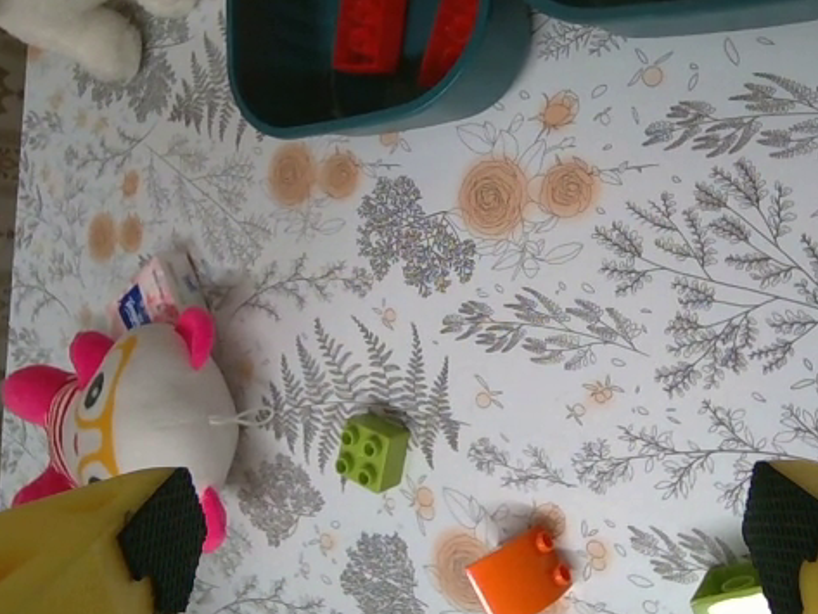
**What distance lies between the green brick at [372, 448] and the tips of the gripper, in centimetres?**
28.3 centimetres

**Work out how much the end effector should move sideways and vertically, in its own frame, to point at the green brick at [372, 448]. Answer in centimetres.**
left by 5.0 centimetres, then down by 18.3 centimetres

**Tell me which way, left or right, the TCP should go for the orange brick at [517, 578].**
right

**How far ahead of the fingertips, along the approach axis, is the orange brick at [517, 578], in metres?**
0.142 metres

